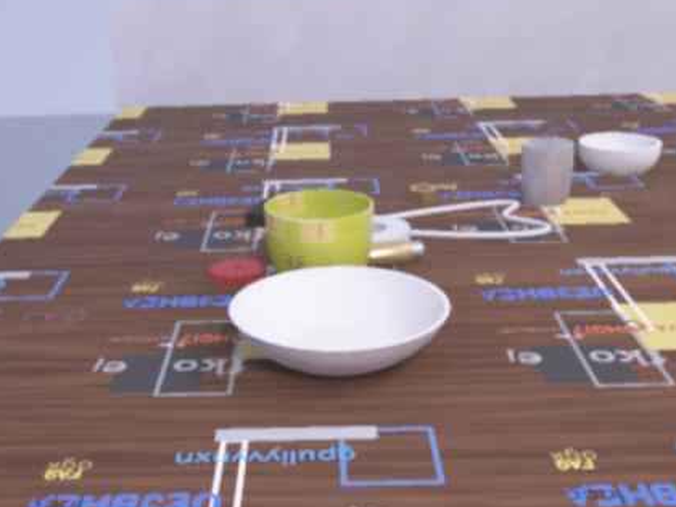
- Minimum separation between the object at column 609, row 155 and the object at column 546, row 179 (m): 0.086m
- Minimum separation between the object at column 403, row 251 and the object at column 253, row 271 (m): 0.077m
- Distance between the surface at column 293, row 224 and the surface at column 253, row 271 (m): 0.087m
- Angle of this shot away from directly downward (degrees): 71 deg
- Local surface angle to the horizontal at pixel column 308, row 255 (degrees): 84 deg
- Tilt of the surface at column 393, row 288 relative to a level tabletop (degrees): 56 deg
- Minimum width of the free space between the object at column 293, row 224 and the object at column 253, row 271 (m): 0.017m
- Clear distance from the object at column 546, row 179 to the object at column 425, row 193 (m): 0.083m
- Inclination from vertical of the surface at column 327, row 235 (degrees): 1 deg
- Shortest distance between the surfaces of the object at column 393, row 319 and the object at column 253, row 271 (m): 0.079m
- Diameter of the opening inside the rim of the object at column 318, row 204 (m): 0.079m
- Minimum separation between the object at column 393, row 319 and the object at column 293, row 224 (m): 0.010m
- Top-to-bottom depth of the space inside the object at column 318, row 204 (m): 0.065m
